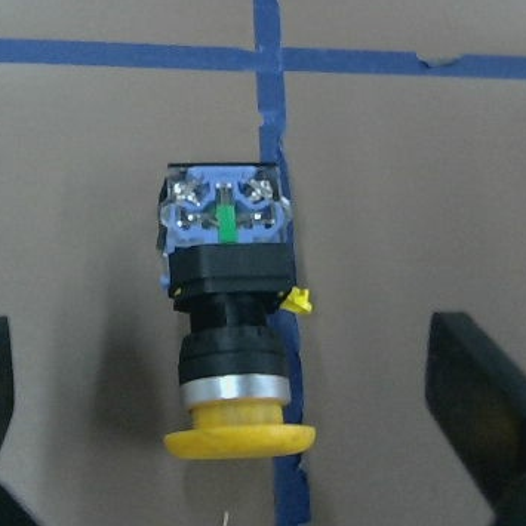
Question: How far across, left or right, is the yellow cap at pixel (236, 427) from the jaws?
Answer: Roughly 0.5cm right for the yellow cap at pixel (236, 427).

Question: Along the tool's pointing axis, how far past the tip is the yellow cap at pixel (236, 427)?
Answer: The yellow cap at pixel (236, 427): 0.7cm.

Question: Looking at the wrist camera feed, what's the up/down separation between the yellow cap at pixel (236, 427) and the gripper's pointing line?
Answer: Jog 2.7cm down.

